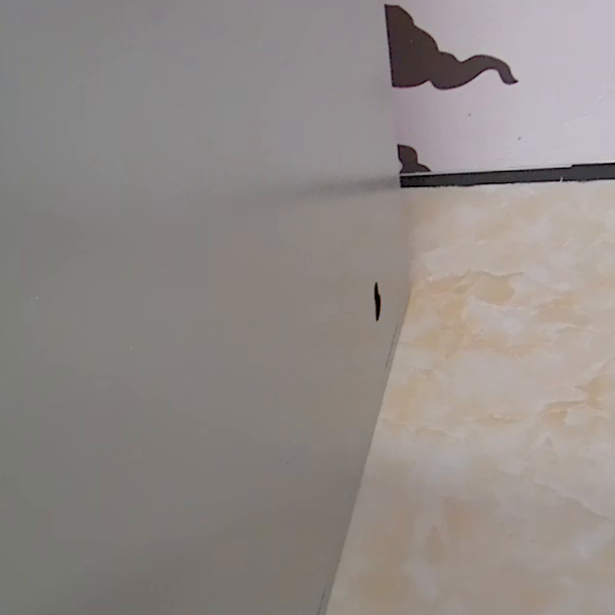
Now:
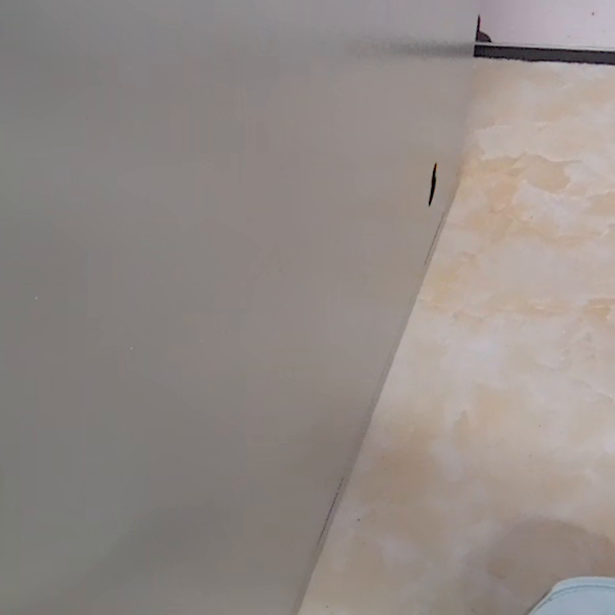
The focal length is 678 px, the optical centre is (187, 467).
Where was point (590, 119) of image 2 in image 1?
[528, 233]
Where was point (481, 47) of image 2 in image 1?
[415, 178]
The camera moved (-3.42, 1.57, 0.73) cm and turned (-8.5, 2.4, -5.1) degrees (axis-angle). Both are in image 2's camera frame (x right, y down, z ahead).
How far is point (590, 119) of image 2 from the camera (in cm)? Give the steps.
Same point in image 1: (528, 233)
Lens distortion: small, but non-square pixels can throw off triangulation
Depth ≈ 45.4 cm
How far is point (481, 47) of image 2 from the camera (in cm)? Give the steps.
Same point in image 1: (415, 178)
Lens distortion: small, but non-square pixels can throw off triangulation
Depth ≈ 52.0 cm
